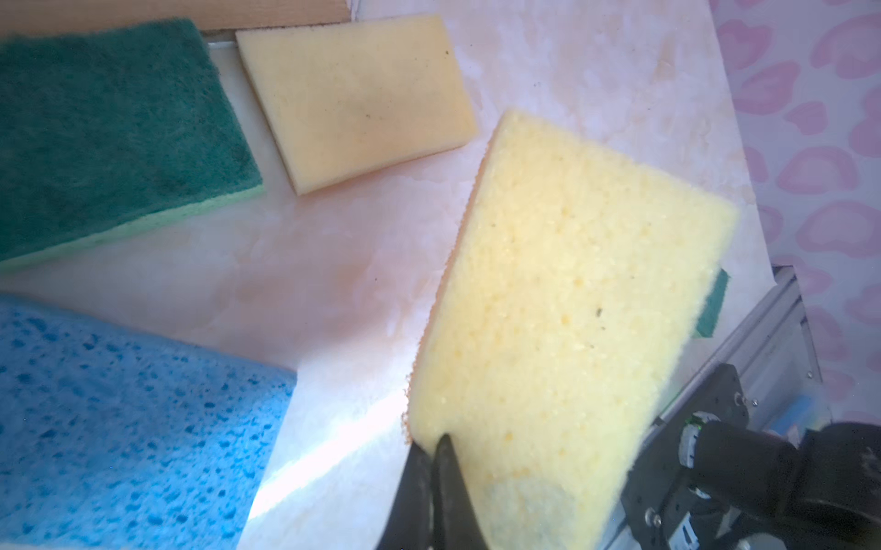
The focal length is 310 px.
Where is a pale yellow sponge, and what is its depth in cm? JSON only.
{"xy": [582, 270], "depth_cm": 8.3}
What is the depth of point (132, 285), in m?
0.138
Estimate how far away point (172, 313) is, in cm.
14.3
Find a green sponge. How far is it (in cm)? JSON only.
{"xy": [124, 147], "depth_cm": 12.3}
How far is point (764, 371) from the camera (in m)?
0.376
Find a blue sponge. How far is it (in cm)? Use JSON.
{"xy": [139, 420], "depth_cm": 12.7}
